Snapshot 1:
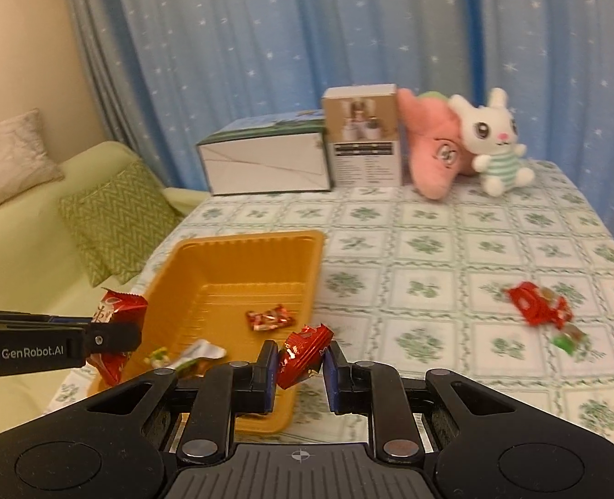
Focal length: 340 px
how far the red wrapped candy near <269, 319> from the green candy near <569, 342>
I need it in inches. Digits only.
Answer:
13.7
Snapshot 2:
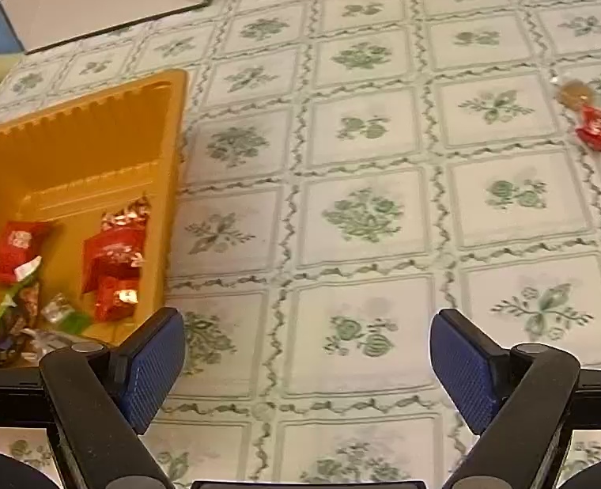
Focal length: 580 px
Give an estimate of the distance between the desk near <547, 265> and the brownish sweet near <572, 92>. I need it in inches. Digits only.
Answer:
5.9
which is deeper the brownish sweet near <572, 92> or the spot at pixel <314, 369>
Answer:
brownish sweet near <572, 92>
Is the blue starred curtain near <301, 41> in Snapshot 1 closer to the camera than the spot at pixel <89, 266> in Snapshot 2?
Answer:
no
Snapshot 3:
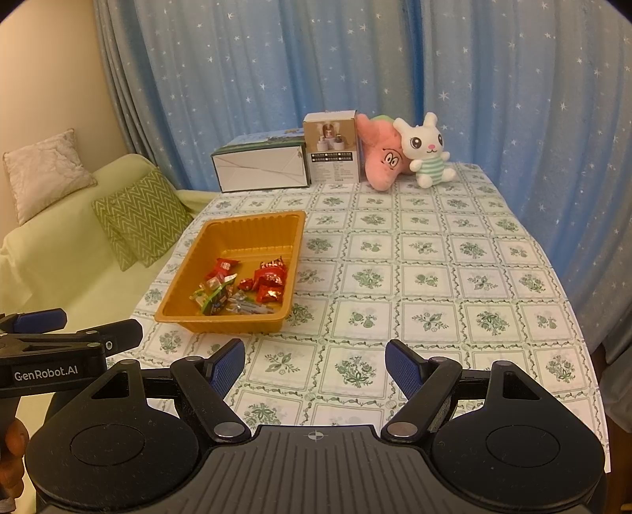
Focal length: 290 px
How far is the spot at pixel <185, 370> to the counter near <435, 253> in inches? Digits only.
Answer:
20.5
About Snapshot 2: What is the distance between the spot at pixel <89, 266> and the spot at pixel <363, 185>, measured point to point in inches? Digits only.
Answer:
7.7
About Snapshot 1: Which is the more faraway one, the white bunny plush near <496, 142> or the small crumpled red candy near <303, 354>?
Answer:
white bunny plush
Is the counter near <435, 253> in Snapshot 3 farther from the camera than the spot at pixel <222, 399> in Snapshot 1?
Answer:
yes
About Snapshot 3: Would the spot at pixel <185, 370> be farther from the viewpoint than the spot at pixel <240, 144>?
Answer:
no
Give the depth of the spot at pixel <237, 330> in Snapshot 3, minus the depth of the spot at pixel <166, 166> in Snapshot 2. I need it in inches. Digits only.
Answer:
2.6
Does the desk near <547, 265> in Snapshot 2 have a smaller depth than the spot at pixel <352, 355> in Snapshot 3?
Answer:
yes
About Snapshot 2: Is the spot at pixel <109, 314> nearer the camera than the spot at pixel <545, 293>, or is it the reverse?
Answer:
spot at pixel <545, 293>
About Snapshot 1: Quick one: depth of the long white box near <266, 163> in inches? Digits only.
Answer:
26.5
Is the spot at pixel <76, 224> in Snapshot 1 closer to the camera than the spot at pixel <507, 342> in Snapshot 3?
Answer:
no
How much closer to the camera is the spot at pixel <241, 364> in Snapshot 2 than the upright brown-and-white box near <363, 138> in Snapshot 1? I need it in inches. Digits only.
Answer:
10.6
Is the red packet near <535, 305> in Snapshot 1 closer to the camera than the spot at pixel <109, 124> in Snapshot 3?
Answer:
yes
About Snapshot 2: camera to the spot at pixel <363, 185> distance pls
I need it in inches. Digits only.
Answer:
15.9
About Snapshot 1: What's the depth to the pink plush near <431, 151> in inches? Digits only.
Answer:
22.9
